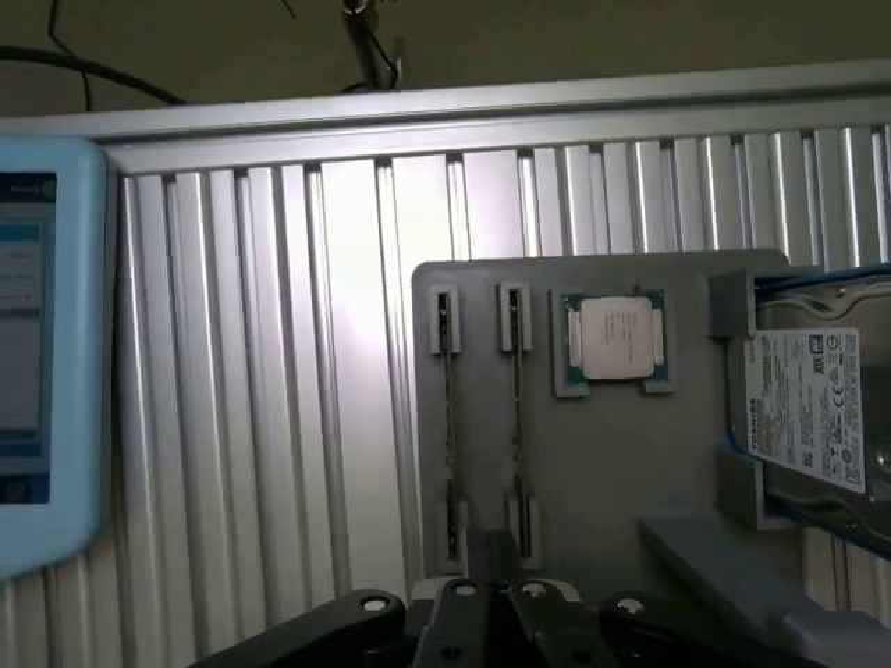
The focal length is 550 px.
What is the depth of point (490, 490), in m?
0.294
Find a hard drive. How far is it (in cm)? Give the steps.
Pixel: (809, 412)
Endpoints: (815, 274), (815, 523)
Size in pixels = 523 - 274 = 249 px
True size ≈ 10.6 cm
Depth = focal length × true size / size in pixels = 550 × 10.6 / 249 = 23.4 cm
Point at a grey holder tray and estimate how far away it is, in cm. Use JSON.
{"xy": [667, 459], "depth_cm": 29.6}
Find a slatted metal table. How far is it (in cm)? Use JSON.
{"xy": [279, 418], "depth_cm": 30.2}
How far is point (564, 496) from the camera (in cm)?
29.6
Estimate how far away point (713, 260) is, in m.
0.298
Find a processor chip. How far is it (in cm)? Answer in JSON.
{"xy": [614, 338], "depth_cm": 28.3}
